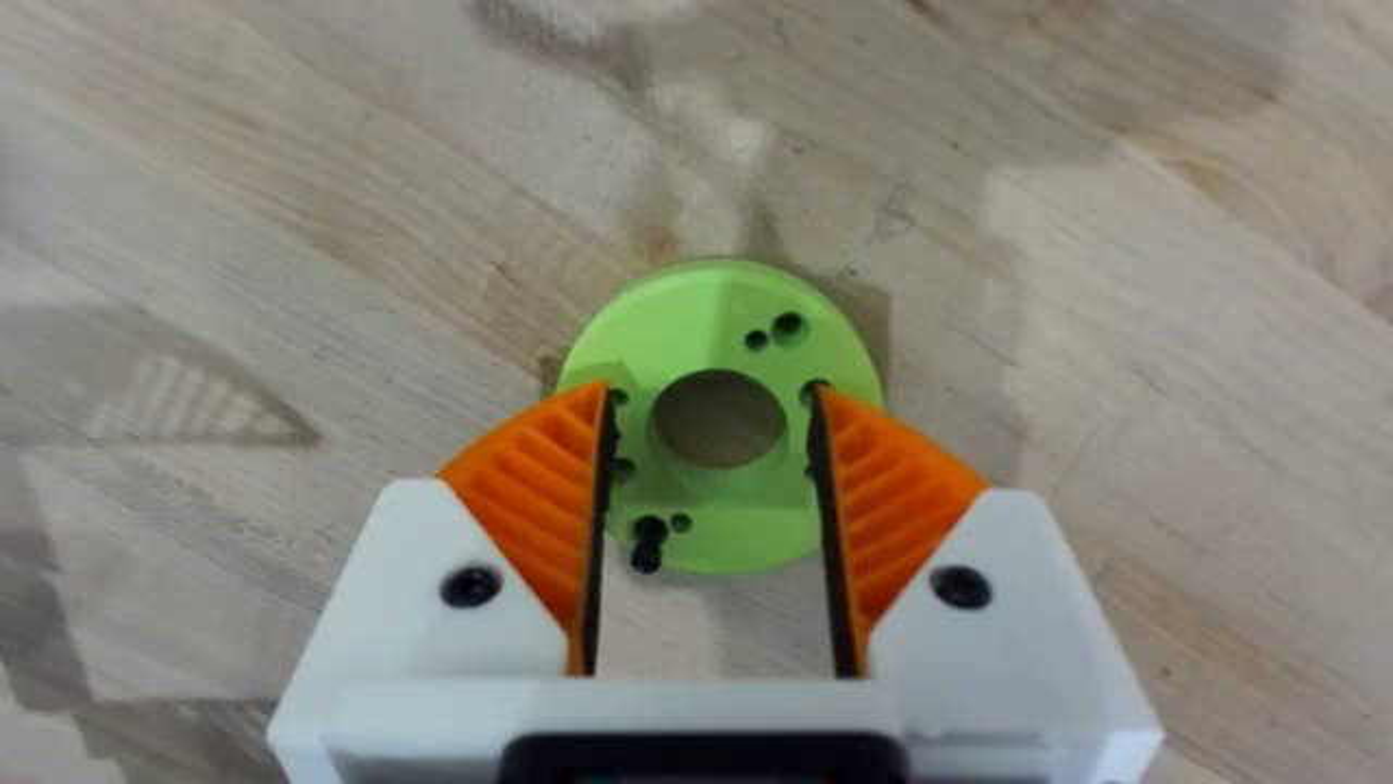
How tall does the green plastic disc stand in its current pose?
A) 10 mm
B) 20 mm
B) 20 mm

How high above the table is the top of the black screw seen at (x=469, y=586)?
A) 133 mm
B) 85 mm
A) 133 mm

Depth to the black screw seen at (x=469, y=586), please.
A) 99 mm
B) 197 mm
A) 99 mm

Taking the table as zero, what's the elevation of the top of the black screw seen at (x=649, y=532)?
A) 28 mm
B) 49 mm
A) 28 mm

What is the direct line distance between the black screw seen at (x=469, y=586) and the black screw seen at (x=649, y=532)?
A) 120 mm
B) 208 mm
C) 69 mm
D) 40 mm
A) 120 mm

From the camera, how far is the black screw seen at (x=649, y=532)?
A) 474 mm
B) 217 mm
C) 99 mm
B) 217 mm

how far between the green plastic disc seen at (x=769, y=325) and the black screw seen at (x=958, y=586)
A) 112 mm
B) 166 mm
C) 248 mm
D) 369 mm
A) 112 mm

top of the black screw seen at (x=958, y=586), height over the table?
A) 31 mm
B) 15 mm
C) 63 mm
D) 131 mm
D) 131 mm

